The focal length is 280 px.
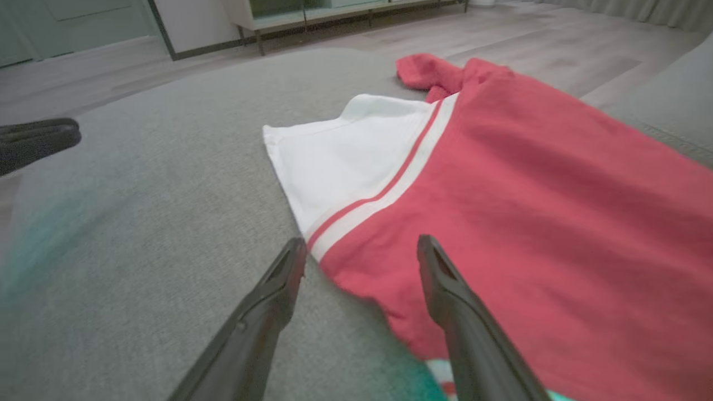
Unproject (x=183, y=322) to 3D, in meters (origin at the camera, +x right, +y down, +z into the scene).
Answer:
(-0.079, 0.056, 0.121)

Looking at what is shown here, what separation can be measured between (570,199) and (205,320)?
176mm

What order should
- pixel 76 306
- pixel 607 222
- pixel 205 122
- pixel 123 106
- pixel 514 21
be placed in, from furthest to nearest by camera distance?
pixel 514 21, pixel 123 106, pixel 205 122, pixel 76 306, pixel 607 222

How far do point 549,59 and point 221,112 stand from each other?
6.349 feet

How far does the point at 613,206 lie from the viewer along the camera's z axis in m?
0.117

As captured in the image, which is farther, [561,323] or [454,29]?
[454,29]

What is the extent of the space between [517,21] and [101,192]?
3.123m

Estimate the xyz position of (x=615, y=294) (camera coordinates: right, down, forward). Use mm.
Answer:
(97, 35, 97)

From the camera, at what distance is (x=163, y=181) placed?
207 millimetres

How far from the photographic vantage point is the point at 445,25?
2.331 metres

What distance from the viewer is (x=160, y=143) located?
25.4cm

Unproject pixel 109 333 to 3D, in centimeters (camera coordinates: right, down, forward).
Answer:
(-11.7, 6.3, 12.2)

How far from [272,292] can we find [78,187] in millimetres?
257

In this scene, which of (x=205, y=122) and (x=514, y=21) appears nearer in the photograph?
(x=205, y=122)

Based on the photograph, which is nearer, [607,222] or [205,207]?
[607,222]

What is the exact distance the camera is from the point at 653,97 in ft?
1.287

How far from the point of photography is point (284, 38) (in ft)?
6.799

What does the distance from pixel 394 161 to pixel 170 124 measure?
244 millimetres

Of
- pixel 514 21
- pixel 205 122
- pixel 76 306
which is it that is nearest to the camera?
pixel 76 306

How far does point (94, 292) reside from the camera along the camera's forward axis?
0.467 ft

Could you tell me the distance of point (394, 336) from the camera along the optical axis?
0.104 m

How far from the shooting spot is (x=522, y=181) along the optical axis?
5.43 inches

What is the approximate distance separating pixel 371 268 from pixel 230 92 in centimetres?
30.8
